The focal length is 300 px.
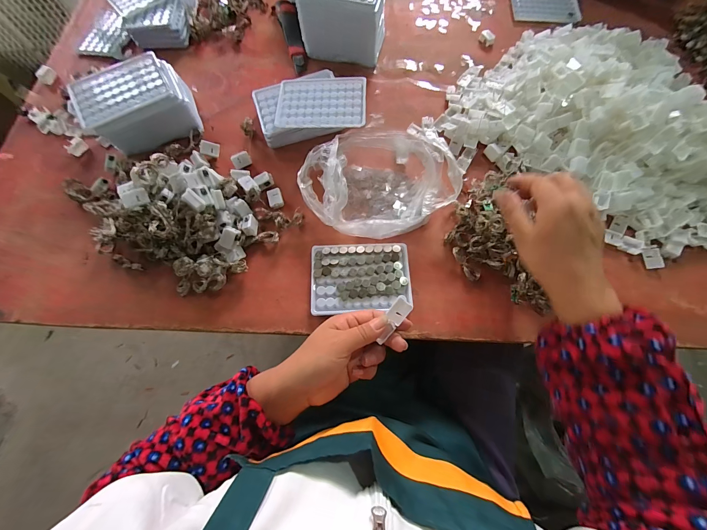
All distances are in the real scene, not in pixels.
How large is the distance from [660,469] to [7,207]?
0.83 metres

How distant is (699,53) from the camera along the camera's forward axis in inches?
21.36

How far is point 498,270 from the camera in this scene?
1.357 feet

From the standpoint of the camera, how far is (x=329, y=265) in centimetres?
40.2

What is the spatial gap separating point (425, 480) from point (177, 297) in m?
0.36

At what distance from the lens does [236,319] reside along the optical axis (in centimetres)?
38.9

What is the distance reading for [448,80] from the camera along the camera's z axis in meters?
0.54

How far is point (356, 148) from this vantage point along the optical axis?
483 millimetres

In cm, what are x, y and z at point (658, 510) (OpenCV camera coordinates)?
(23.0, 18.5, 22.7)

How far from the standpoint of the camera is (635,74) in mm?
480

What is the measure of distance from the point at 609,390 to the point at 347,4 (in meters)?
0.60

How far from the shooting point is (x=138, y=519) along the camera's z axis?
0.19m

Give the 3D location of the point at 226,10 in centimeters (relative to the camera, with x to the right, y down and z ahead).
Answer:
(-24.0, -48.3, 57.4)

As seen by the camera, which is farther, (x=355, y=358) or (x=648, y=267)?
(x=648, y=267)

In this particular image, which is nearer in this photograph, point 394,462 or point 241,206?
point 394,462

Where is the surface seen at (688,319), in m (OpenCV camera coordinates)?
(0.436, 0.071, 0.392)

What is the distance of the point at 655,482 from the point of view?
0.23 m

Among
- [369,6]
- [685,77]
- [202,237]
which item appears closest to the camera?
[202,237]

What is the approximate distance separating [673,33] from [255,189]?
83.1 centimetres

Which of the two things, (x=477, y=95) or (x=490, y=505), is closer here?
(x=490, y=505)

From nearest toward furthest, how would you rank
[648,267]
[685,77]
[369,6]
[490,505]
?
[490,505] → [648,267] → [369,6] → [685,77]

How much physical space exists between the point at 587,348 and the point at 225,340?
0.86m

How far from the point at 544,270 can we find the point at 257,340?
78.2cm
